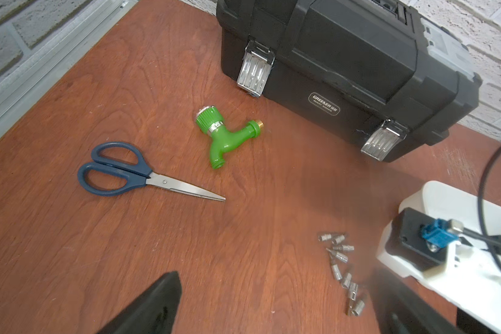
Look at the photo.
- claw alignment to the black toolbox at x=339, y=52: 0.090 meters to the right; 0.086 meters up
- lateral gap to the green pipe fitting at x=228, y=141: 0.073 meters to the left
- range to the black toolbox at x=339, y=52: 0.294 meters
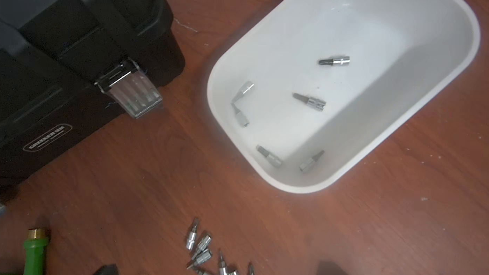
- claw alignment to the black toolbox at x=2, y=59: 0.173 meters to the left; 0.056 meters up
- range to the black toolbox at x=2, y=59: 0.187 meters
